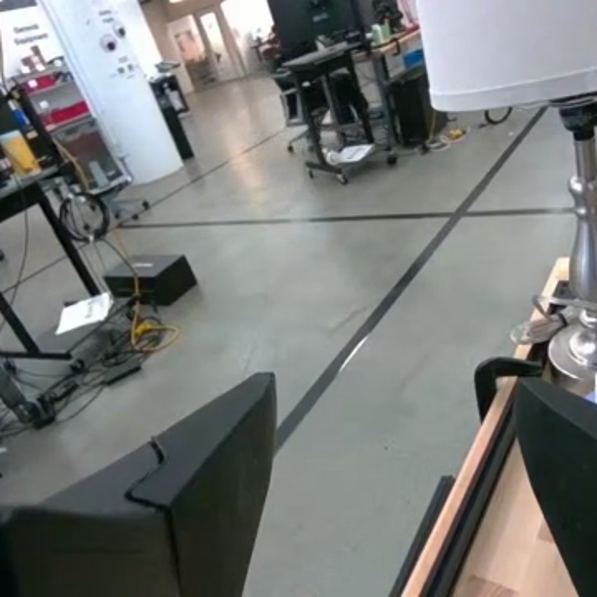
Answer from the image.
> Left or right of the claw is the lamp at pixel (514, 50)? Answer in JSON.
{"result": "right"}
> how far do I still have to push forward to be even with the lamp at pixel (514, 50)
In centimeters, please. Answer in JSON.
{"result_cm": 33.9}
